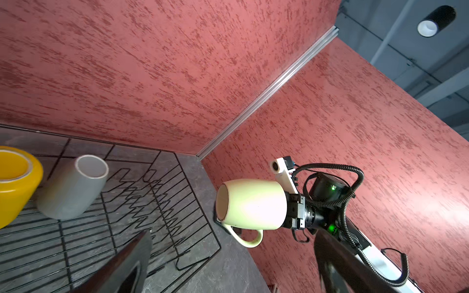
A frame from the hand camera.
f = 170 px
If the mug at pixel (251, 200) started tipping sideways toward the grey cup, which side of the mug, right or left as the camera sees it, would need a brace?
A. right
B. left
B. left
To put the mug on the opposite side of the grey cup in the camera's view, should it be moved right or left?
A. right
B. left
B. left
